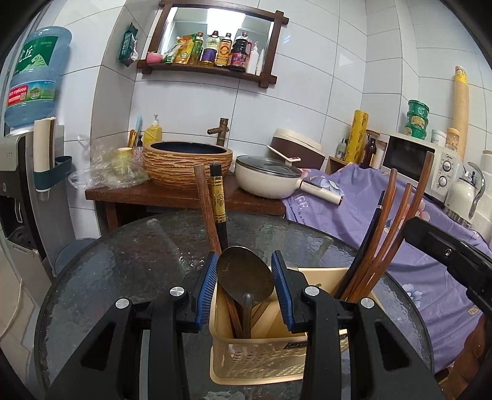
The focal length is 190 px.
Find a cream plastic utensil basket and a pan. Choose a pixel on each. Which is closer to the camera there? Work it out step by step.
Cream plastic utensil basket: pixel (274, 358), depth ≈ 10.8 cm
Pan: pixel (263, 177), depth ≈ 68.3 cm
Comparison: 10.8 < 68.3
Answer: cream plastic utensil basket
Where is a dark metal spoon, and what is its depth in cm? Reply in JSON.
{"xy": [243, 275], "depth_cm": 11.9}
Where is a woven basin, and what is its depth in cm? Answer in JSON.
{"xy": [169, 163], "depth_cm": 60.2}
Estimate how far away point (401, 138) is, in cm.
69.5
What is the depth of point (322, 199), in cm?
72.2
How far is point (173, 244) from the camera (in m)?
0.400
